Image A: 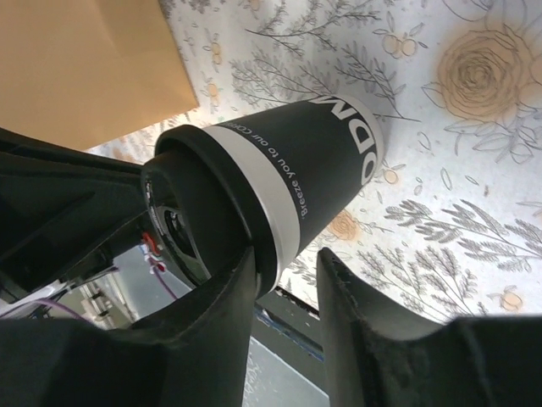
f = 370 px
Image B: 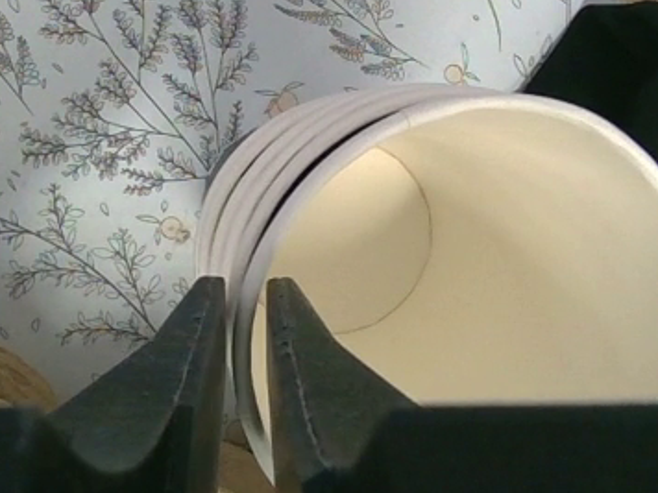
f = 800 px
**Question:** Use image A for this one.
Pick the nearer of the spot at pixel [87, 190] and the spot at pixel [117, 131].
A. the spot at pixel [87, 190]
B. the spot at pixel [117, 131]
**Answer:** A

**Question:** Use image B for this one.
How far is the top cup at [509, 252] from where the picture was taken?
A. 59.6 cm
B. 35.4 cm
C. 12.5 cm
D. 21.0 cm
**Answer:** D

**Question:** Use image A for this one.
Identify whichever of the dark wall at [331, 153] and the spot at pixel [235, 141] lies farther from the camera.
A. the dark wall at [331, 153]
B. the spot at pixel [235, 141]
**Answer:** A

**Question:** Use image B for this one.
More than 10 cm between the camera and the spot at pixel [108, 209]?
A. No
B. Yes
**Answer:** B

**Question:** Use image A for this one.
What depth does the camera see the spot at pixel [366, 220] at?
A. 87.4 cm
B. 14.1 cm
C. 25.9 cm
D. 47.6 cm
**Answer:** C

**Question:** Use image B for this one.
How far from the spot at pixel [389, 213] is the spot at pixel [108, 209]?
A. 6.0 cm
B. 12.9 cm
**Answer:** B

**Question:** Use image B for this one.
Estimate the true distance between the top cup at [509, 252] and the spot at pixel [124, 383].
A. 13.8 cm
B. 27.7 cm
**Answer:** A

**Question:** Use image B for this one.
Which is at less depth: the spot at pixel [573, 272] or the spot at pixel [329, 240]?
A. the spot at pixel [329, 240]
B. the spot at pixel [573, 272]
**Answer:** B

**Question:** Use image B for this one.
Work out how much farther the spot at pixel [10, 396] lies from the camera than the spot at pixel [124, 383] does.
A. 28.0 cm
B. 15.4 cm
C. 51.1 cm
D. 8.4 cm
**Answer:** B

